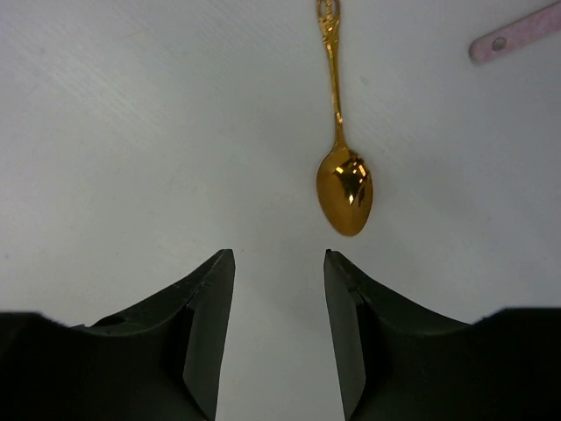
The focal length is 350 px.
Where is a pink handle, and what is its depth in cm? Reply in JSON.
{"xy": [540, 24], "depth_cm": 17.5}
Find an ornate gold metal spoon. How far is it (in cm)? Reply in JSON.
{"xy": [344, 181], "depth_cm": 20.8}
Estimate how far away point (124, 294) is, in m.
0.286
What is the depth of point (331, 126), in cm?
20.8
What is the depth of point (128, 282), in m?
0.279
